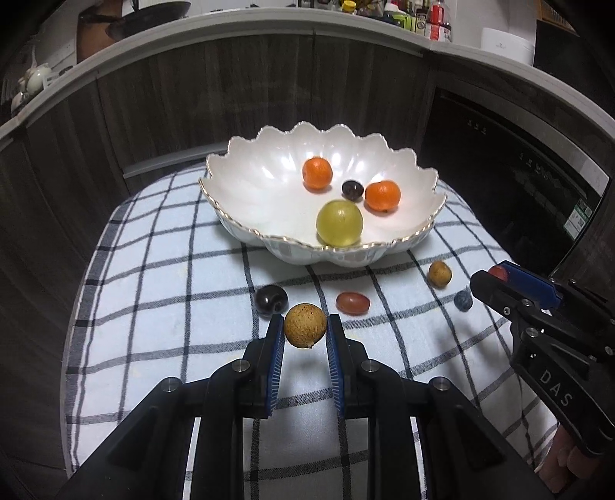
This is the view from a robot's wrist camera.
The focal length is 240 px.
I need to know if the scalloped bowl located at (x=246, y=169) is closer than 10 cm to the camera.
=> No.
The tan longan located at (x=306, y=325) and the green grape located at (x=339, y=223): which one is nearer to the camera?
=> tan longan
Depth check: is the surface at (x=499, y=309) in front of the checked cloth located at (x=162, y=269) from the camera's point of view?
=> Yes.
